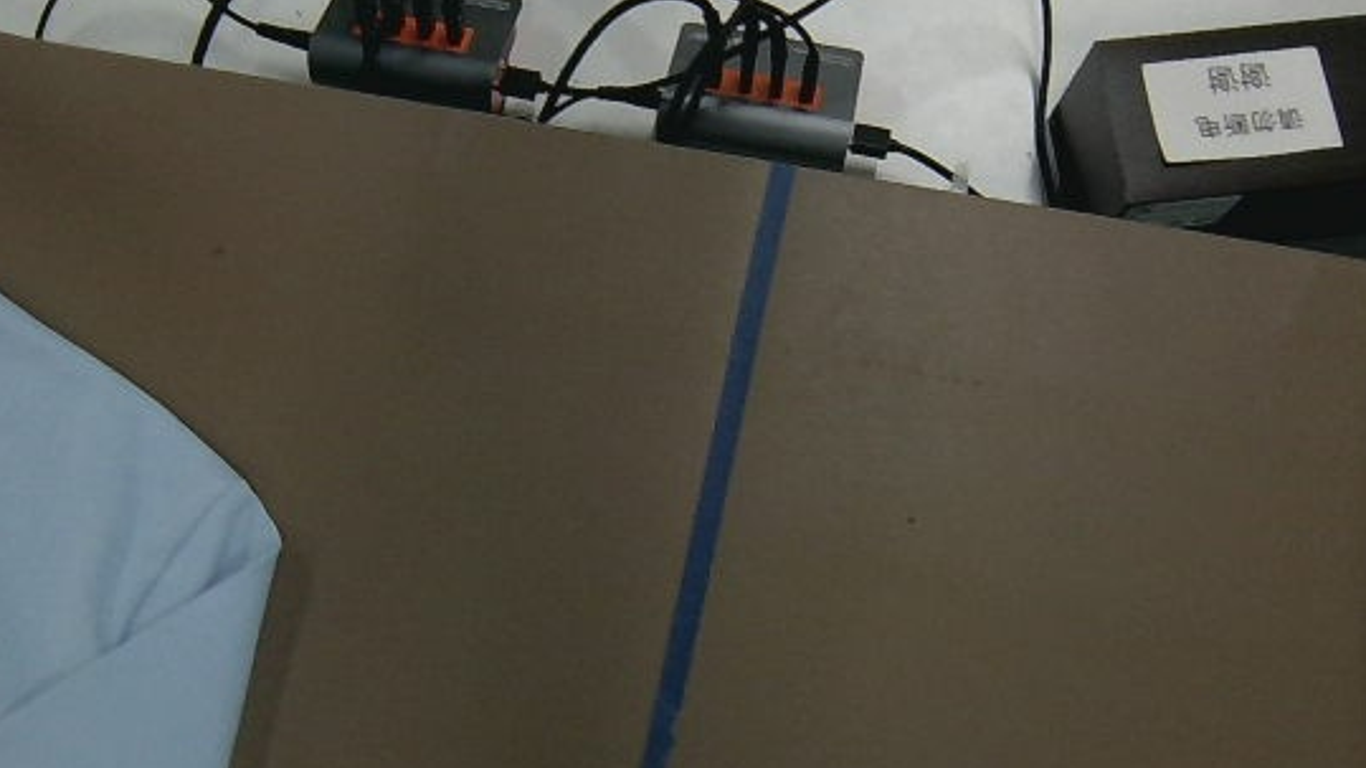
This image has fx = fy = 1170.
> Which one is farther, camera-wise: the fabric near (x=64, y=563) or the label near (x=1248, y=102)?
the label
